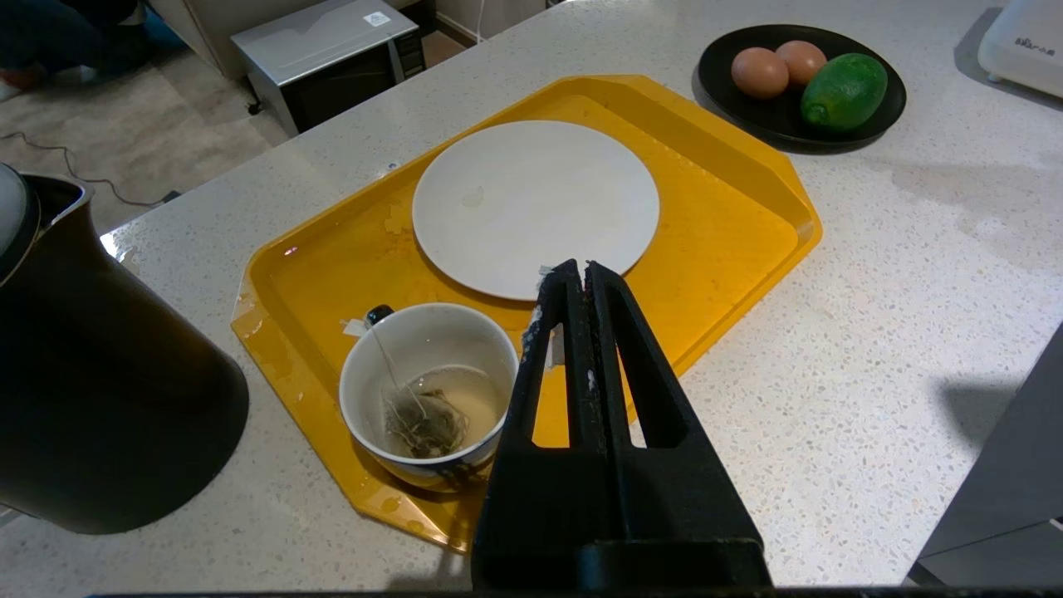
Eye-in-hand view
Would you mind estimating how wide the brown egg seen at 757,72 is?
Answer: 2.2 inches
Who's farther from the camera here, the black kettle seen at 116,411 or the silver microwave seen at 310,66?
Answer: the silver microwave
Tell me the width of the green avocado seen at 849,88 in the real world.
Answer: 3.0 inches
